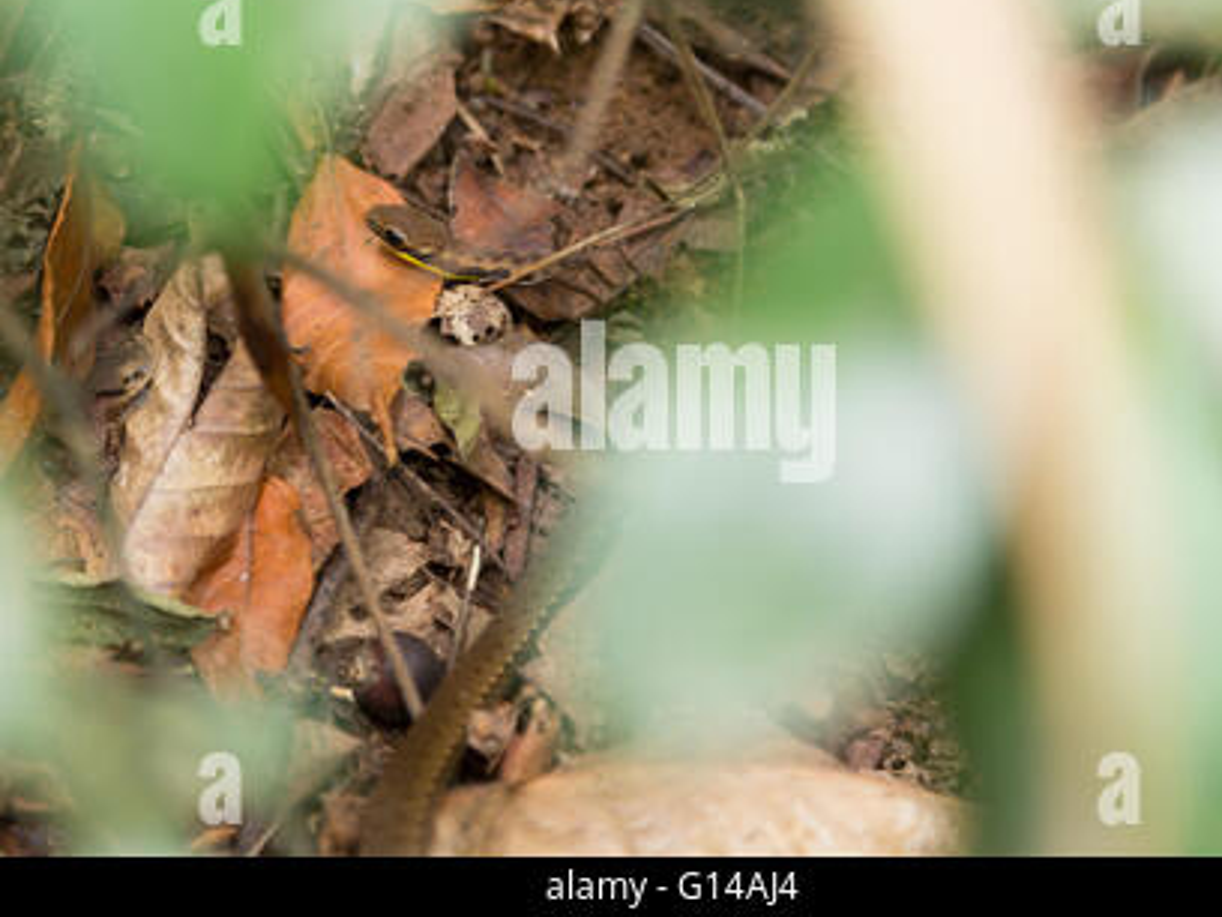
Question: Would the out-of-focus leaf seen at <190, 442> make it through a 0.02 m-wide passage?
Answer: no

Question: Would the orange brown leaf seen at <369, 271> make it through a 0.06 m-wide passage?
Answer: yes

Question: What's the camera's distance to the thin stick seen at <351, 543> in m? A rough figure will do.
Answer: 0.48 m

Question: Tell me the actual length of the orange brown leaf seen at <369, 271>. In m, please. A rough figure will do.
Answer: 0.08 m

